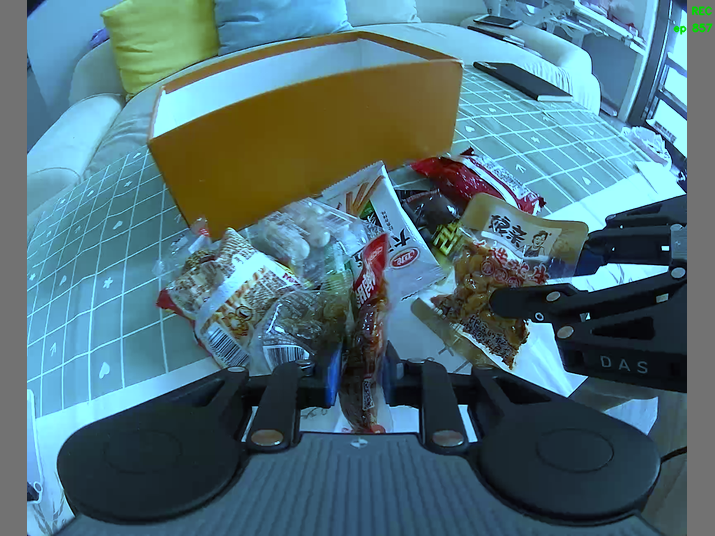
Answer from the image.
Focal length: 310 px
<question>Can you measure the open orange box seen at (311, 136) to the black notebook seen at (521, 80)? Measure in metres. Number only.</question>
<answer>0.555</answer>
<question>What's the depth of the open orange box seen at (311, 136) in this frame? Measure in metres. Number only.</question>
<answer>0.230</answer>
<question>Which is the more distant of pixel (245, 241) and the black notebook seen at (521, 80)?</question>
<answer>black notebook seen at (521, 80)</answer>
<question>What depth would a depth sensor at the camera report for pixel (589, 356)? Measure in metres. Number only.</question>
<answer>0.084</answer>
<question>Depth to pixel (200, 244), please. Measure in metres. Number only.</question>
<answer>0.213</answer>
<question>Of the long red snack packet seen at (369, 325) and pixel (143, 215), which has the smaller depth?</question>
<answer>long red snack packet seen at (369, 325)</answer>
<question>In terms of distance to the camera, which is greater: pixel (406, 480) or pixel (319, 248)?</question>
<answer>pixel (319, 248)</answer>
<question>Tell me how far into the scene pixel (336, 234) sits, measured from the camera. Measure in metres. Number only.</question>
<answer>0.217</answer>
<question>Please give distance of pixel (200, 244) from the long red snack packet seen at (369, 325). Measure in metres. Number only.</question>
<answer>0.151</answer>
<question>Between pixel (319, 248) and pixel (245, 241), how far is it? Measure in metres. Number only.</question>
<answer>0.052</answer>
